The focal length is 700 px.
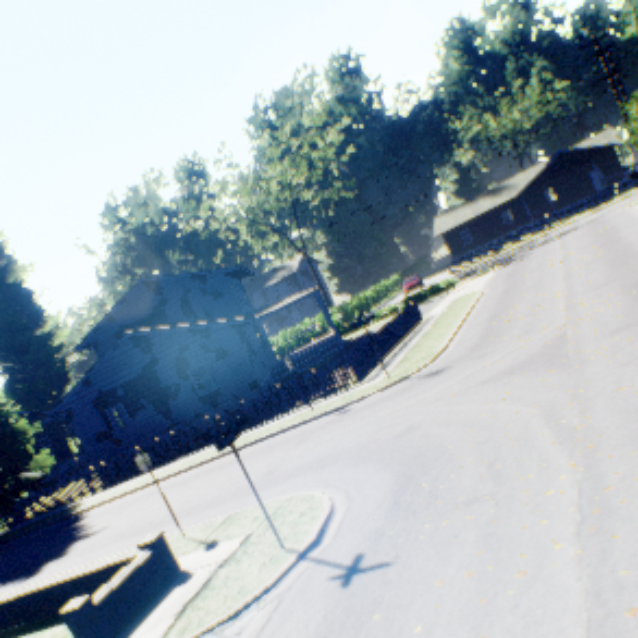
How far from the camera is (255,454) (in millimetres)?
23419

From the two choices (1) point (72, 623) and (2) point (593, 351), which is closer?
(1) point (72, 623)

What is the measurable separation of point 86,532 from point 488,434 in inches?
633

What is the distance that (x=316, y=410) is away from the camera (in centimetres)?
2605

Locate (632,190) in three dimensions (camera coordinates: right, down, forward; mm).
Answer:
(29419, -11438, 71806)

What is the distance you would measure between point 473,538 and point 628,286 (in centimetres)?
1573

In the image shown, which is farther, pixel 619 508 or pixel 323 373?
pixel 323 373

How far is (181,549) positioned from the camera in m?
14.9

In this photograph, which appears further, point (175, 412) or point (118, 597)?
point (175, 412)

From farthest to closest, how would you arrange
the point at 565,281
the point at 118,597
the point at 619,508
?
the point at 565,281 → the point at 118,597 → the point at 619,508

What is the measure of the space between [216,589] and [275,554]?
119 centimetres

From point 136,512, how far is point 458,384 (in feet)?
38.0

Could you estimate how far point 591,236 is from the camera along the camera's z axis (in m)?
44.7

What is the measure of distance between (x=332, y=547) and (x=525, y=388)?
668 centimetres

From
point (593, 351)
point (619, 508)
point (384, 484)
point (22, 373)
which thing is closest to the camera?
point (619, 508)

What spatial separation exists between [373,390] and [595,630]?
18.3 metres

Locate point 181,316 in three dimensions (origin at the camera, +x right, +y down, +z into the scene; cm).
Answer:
(-933, 13, 4644)

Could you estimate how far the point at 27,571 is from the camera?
21187 millimetres

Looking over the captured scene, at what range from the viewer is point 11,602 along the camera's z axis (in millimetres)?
14649

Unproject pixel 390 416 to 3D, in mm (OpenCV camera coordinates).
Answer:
(1915, 2830, 19291)

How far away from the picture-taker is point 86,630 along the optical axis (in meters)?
10.8

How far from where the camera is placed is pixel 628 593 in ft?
21.6

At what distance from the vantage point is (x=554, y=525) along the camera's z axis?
339 inches
